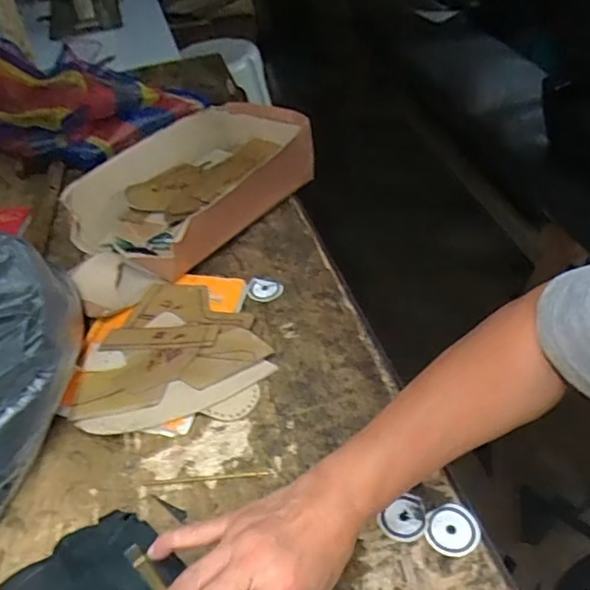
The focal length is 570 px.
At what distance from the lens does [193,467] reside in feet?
1.570

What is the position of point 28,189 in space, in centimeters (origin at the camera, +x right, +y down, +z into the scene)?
(-39.2, -15.5, 83.4)

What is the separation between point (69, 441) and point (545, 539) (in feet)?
3.295

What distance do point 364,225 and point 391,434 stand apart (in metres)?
1.504

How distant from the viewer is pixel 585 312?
33.9 cm

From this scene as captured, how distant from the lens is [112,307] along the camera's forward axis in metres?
0.613

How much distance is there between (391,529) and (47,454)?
1.010ft

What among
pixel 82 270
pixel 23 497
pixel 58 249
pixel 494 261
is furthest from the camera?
pixel 494 261

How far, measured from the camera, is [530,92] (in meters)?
1.385

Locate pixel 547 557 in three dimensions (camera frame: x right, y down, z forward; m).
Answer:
(0.494, 0.515, 1.108)

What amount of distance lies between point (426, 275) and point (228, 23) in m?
1.184

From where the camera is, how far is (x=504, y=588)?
0.391 metres

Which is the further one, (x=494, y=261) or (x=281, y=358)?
(x=494, y=261)

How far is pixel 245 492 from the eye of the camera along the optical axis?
17.95 inches

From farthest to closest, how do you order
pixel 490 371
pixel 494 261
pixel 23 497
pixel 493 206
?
1. pixel 494 261
2. pixel 493 206
3. pixel 23 497
4. pixel 490 371

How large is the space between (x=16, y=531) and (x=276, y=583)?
0.833ft

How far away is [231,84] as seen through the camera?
1.086 meters

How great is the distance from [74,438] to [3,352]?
0.128 metres

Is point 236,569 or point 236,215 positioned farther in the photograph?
point 236,215

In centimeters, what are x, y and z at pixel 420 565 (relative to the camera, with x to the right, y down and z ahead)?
(9.1, 19.5, 40.5)

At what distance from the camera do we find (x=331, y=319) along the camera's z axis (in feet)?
1.944

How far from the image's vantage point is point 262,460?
0.478 meters

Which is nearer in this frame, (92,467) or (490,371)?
(490,371)
